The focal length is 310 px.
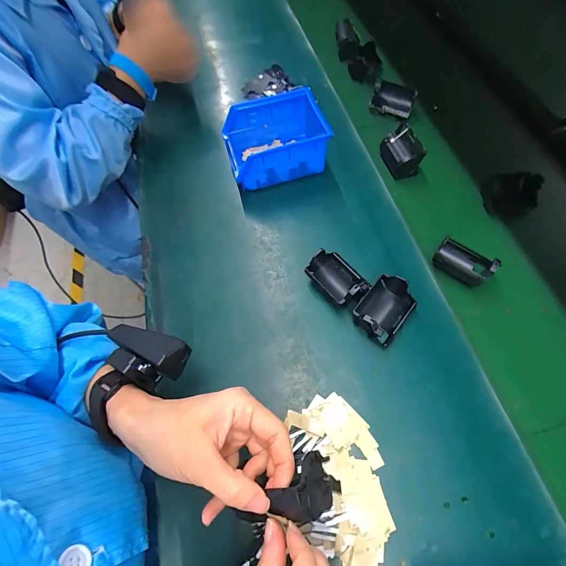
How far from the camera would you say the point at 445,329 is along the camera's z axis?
1.156ft

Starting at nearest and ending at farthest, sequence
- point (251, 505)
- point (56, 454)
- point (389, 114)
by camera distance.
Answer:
point (251, 505) → point (56, 454) → point (389, 114)

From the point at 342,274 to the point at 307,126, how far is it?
10.51 inches

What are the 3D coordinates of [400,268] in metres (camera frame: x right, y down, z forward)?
(0.151, -0.018, 0.389)

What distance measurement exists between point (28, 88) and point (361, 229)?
476 millimetres

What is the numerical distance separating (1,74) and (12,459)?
45.0 centimetres

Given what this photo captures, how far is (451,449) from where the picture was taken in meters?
0.295

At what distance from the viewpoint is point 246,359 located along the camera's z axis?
0.356 metres

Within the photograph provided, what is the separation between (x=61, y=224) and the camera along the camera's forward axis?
2.131 feet

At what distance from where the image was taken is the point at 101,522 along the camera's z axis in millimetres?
224

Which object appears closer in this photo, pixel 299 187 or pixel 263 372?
pixel 263 372

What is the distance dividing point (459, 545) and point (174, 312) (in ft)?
1.221

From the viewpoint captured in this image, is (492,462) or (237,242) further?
(237,242)

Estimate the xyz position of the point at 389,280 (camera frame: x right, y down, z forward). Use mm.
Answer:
(126, -3, 357)

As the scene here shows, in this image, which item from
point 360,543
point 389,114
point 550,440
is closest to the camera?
point 360,543

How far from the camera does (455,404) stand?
313 mm

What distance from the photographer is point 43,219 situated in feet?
2.208

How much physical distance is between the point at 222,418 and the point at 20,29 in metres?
0.556

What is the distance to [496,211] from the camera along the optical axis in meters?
0.436

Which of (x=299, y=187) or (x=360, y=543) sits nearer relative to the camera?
(x=360, y=543)

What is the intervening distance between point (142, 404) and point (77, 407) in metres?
0.072

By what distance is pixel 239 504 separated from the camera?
0.200 meters

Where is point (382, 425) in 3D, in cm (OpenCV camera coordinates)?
(10.4, 14.7, 31.3)
